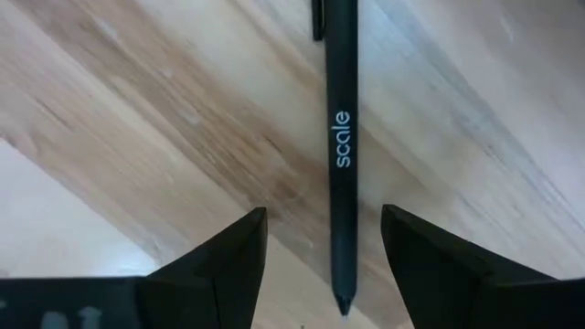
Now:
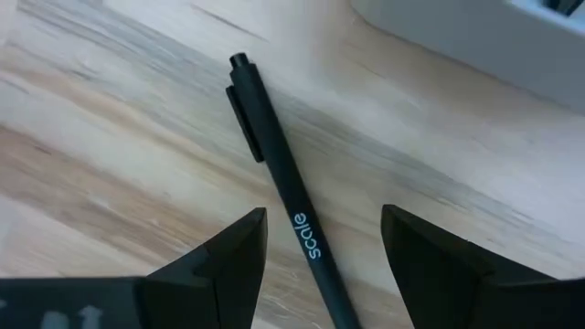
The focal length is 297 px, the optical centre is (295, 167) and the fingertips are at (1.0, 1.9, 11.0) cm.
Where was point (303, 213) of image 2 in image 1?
[347, 113]
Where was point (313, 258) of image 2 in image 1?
[340, 166]
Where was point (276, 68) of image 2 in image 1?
out of view
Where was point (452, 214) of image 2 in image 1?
[491, 168]
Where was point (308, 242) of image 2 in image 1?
[341, 147]
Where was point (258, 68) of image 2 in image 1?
out of view
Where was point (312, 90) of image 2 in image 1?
out of view
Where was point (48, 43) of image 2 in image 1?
out of view
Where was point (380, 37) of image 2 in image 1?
out of view
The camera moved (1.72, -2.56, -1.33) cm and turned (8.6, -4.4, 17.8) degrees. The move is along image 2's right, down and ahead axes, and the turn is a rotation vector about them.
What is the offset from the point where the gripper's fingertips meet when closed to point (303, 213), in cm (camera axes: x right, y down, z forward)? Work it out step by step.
Same point in image 1: (347, 113)
Lens distortion: small
Without the rotation = (347, 113) rotated by (-8.6, 4.4, -17.8) degrees = (357, 140)
Disparity in y = 140 - 213 = -73 px
Pixels from centre = 140 - 167 = -27 px
Depth = (focal length * move down - pixels from centre * move ahead) / disparity = (297 * (-2.56) - (-27) * (-1.33)) / (-73) = (-760.32 - 35.91) / (-73) = -796.23 / (-73) = 10.9 cm
Right of the camera = (x - centre x) * depth / focal length = (303 - 295) * 10.9 / 297 = 0.3 cm
Down from the camera = (y - centre y) * depth / focal length = (213 - 167) * 10.9 / 297 = 1.7 cm
Offset = (right, down, depth) - fingertips = (0.3, 1.7, 10.9) - (1.0, 1.9, 11.0) = (-0.7, -0.2, -0.1) cm
Between the fingers? yes
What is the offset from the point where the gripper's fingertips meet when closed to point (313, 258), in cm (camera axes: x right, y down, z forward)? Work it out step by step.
Same point in image 1: (340, 166)
Lens distortion: small
Without the rotation = (340, 166) rotated by (-8.6, 4.4, -17.8) degrees = (368, 193)
Disparity in y = 193 - 258 = -65 px
Pixels from centre = 193 - 167 = 26 px
Depth = (focal length * move down - pixels from centre * move ahead) / disparity = (297 * (-2.56) - 26 * (-1.33)) / (-65) = (-760.32 - (-34.58)) / (-65) = -725.74 / (-65) = 11.2 cm
Right of the camera = (x - centre x) * depth / focal length = (313 - 295) * 11.2 / 297 = 0.7 cm
Down from the camera = (y - centre y) * depth / focal length = (258 - 167) * 11.2 / 297 = 3.4 cm
Offset = (right, down, depth) - fingertips = (0.7, 3.4, 11.2) - (1.0, 1.9, 11.0) = (-0.3, 1.5, 0.2) cm
Between the fingers? maybe
